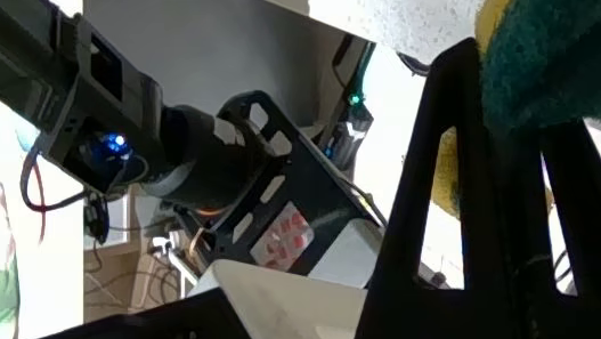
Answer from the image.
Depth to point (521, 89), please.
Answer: About 9.5 centimeters.
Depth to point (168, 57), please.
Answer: About 140.1 centimeters.
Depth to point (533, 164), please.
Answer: About 9.9 centimeters.
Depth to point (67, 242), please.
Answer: About 154.1 centimeters.
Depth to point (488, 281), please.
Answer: About 9.0 centimeters.
